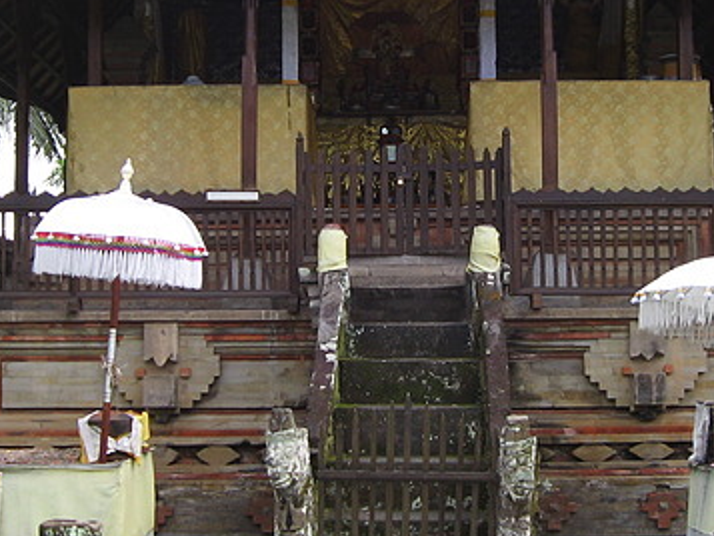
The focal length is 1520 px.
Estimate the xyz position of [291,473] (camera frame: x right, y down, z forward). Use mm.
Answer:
(-357, 1113, 8370)

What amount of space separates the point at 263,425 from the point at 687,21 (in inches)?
225

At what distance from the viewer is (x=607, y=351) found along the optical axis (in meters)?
10.8

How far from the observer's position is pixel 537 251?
11.1 m

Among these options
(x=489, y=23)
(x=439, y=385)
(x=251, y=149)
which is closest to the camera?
(x=439, y=385)

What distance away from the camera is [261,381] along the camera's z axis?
10955mm

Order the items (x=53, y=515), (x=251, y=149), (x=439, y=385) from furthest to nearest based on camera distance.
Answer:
(x=251, y=149)
(x=439, y=385)
(x=53, y=515)

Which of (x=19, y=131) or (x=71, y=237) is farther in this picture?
(x=19, y=131)

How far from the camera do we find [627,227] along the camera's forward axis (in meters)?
11.1

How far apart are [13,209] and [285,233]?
2.00 metres

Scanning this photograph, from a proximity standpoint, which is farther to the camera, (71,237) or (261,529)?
(261,529)

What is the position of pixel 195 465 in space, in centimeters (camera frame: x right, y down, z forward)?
(-115, 139, 1092)

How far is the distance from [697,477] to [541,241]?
3201mm

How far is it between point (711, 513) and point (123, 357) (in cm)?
475

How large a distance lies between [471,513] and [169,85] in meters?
7.44

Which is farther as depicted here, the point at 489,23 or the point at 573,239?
the point at 489,23

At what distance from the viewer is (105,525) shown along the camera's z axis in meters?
8.03

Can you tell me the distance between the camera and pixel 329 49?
15988mm

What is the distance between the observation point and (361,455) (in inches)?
367

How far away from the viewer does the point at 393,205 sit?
38.1ft

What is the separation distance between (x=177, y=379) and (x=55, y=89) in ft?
26.0

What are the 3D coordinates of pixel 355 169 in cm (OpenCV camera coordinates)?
(-1, -74, 1142)

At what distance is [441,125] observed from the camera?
15922 millimetres
